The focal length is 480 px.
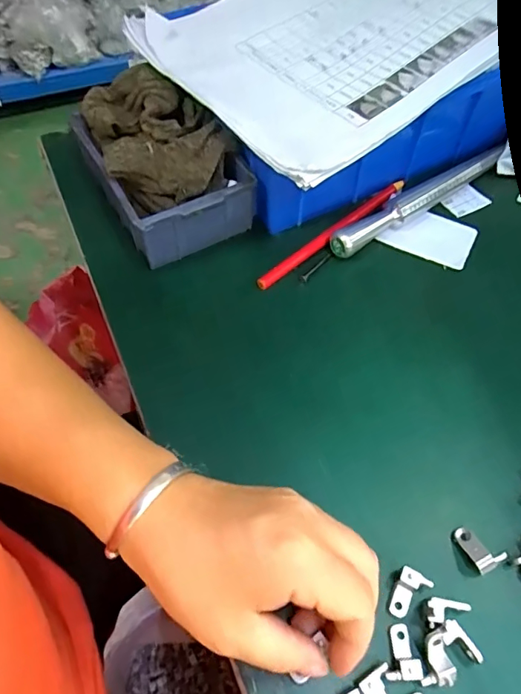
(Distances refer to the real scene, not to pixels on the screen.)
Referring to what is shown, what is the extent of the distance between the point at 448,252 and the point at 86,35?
196.5 cm

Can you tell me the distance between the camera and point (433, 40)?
0.35 meters

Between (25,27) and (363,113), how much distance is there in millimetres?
2045

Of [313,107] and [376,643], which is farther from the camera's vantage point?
[313,107]

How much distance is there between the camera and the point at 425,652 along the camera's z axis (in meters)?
0.24

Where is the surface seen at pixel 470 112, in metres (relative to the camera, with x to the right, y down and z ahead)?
(0.171, -0.191, 0.394)

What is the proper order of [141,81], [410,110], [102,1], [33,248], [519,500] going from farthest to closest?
[102,1]
[33,248]
[141,81]
[410,110]
[519,500]

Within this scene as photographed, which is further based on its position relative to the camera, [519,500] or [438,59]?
[438,59]

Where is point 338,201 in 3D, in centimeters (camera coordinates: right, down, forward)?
(6.5, -12.1, 40.3)

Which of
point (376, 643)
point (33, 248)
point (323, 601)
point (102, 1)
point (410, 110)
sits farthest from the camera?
point (102, 1)

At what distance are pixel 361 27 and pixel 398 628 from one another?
410 mm

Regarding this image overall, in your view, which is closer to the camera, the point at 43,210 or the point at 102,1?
the point at 43,210

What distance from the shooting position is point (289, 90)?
344mm

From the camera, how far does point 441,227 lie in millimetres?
402

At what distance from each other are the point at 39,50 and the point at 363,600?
7.124ft

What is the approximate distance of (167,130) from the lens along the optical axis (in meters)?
0.36

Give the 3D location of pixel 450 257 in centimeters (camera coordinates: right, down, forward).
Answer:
(15.0, -7.1, 38.3)

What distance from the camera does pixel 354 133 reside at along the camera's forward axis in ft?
1.03

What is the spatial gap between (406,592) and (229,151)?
0.31 m

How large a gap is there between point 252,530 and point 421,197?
0.30m

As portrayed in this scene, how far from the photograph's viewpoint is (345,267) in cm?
38.5

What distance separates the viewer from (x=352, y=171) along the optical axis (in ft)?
1.28

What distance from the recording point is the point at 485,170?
426 millimetres
